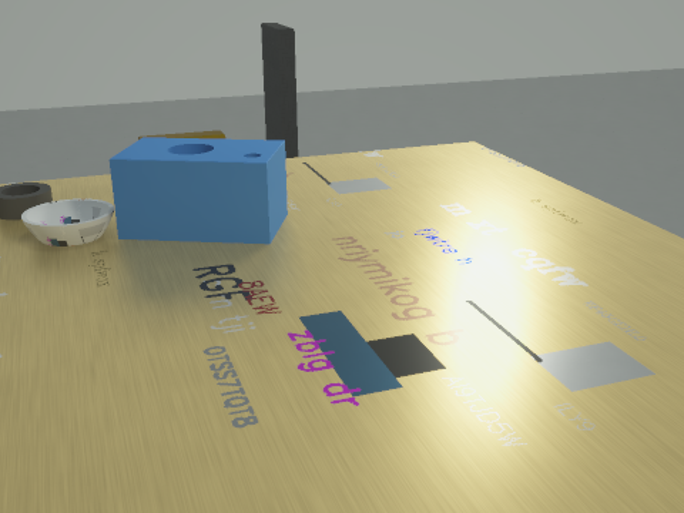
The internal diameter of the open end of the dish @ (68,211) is 6.3 cm.
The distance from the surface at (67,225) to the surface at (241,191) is 13.3 cm.
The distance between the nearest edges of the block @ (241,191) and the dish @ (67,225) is 0.5 cm.
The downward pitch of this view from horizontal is 21 degrees.
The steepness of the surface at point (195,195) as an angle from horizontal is 90 degrees.
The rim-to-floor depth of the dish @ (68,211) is 1.8 cm.
